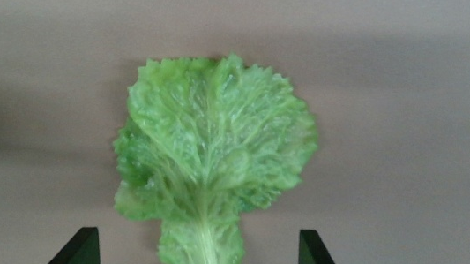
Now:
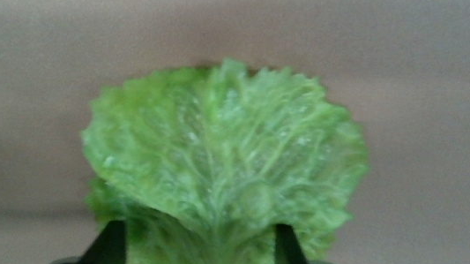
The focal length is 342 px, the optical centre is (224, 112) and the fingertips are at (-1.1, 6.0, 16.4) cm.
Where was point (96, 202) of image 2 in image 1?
[120, 147]
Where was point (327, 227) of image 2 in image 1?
[285, 186]
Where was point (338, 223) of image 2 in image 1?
[293, 184]
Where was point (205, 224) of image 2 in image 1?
[198, 174]
